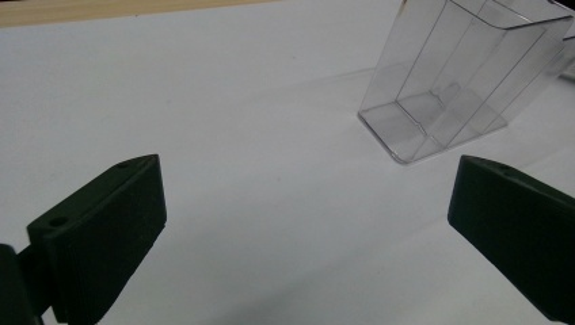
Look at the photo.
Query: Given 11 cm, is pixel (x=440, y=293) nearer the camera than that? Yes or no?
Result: no
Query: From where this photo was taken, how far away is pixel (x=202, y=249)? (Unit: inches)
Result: 6 in
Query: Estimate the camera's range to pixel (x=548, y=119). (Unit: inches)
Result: 10 in
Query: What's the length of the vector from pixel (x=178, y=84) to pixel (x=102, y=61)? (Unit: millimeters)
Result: 69 mm
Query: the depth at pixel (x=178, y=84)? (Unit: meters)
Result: 0.23 m
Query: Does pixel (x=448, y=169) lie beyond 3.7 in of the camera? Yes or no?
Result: yes
